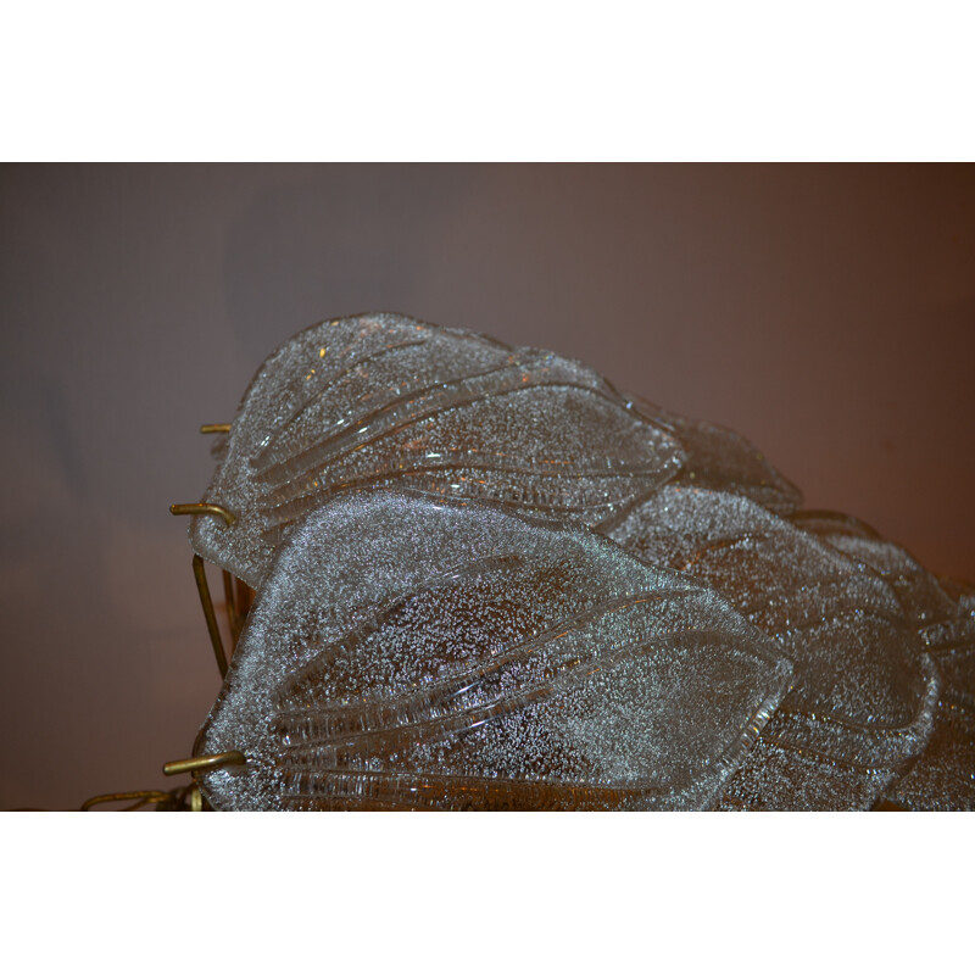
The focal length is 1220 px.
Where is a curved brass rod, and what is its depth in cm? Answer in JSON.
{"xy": [209, 613], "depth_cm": 44.1}
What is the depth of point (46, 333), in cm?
58.2
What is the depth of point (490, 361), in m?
0.45
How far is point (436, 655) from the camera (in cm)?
38.1
